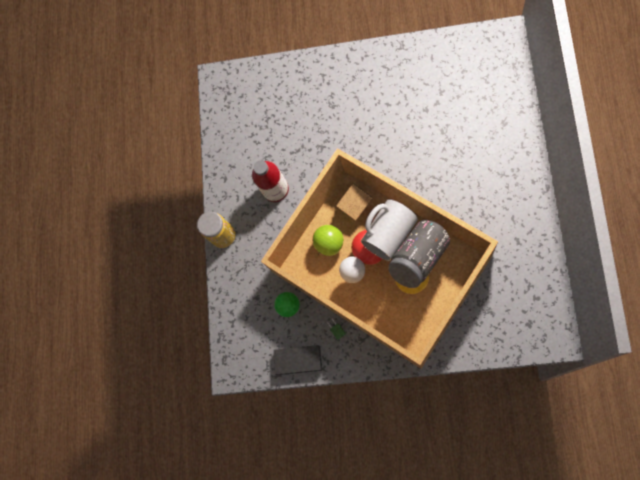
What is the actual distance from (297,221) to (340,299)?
0.664 feet

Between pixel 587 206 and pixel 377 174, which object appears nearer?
pixel 587 206

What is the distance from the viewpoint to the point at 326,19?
2534mm

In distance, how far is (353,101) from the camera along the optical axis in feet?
5.67

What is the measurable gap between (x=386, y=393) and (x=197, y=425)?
0.60 m

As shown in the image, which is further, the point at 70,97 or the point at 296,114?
the point at 70,97

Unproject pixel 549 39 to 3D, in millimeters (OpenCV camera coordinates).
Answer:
(470, -411, 1470)

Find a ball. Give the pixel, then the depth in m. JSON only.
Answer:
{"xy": [352, 270], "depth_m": 1.535}

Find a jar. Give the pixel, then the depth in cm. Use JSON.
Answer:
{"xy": [419, 254], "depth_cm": 145.7}

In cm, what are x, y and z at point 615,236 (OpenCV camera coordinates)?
(90.7, -1.1, 220.3)

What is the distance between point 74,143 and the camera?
2567 millimetres

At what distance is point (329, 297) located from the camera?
5.314 ft

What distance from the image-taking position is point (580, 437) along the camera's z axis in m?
2.08

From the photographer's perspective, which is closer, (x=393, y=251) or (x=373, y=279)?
(x=393, y=251)

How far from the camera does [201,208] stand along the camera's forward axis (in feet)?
7.98

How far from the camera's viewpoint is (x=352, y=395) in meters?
2.21

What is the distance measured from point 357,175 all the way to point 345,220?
10.7 cm

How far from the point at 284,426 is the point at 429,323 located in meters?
0.83

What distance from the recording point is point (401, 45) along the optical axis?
1745 mm
